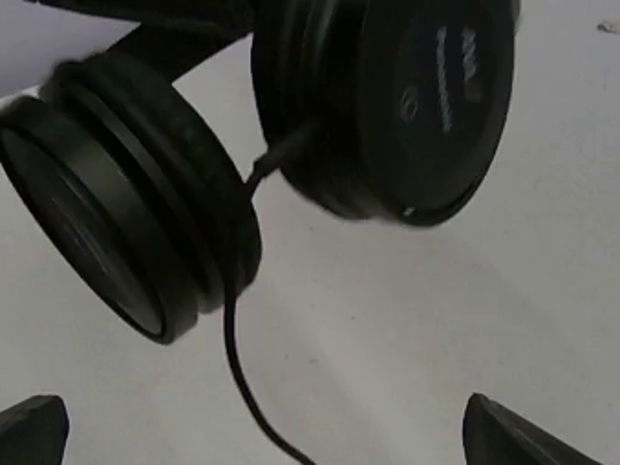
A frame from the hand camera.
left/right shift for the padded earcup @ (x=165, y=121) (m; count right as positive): -0.022
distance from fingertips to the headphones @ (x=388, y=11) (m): 0.086
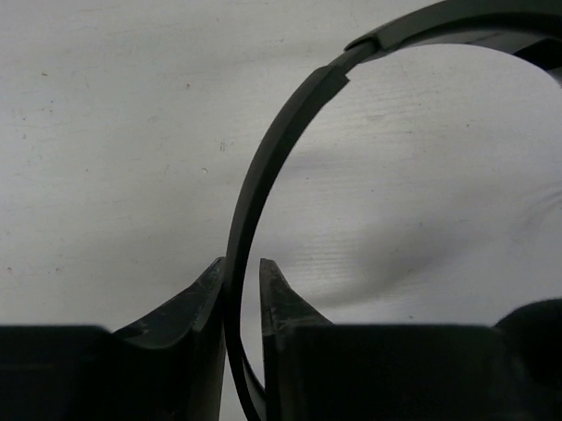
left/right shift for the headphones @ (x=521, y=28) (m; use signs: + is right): +0.069
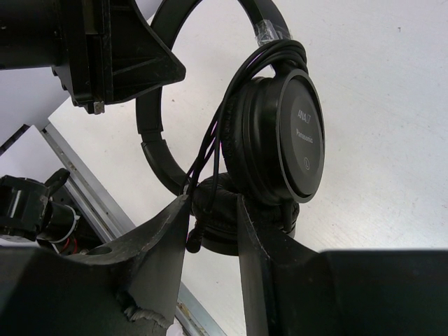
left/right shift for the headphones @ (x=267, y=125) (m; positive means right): +0.026
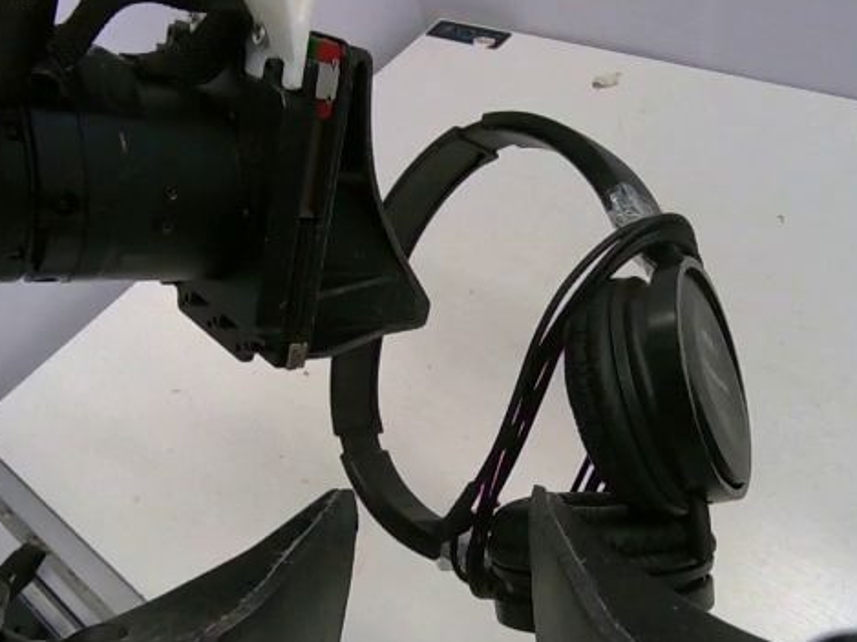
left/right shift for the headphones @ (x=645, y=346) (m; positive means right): +0.051
